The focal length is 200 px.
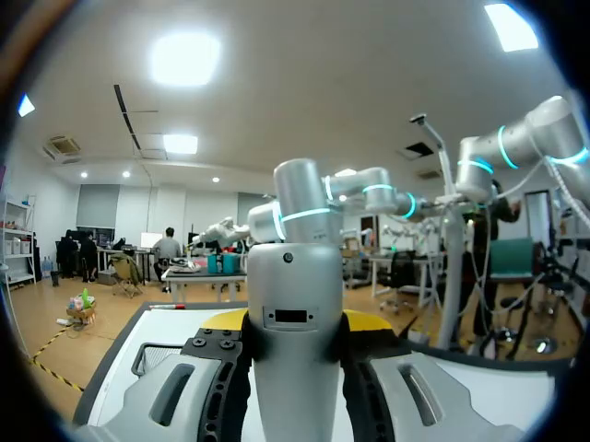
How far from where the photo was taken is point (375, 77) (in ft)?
4.728

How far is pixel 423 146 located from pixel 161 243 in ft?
16.824

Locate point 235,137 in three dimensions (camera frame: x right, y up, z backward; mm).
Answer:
(-1018, 1433, -2742)

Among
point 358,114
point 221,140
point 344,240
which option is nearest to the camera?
point 358,114

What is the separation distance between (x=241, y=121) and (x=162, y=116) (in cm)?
115.2

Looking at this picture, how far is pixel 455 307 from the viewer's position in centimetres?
75.2

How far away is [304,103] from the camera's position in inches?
78.79

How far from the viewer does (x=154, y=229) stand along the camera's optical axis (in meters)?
3.813

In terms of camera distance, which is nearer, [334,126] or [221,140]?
[334,126]

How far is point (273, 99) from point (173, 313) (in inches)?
90.31

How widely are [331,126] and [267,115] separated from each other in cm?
90.1

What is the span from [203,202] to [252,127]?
2863 millimetres

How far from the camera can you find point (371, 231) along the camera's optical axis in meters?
4.914

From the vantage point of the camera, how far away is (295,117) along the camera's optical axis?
7.517ft

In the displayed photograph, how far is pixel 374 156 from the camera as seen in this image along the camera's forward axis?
3.275m

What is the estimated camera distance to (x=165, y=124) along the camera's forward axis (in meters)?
2.036

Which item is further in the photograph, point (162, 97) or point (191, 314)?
point (162, 97)

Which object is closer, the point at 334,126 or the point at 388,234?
the point at 334,126

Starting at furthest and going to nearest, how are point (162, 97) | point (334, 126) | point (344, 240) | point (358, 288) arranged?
point (344, 240) → point (358, 288) → point (334, 126) → point (162, 97)

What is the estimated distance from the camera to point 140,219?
368.4cm

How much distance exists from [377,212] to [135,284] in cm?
381.2

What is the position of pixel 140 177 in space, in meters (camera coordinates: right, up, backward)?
(-3.848, 1.229, -3.440)

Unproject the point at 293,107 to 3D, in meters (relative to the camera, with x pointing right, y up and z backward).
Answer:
(-0.077, 1.488, -2.077)
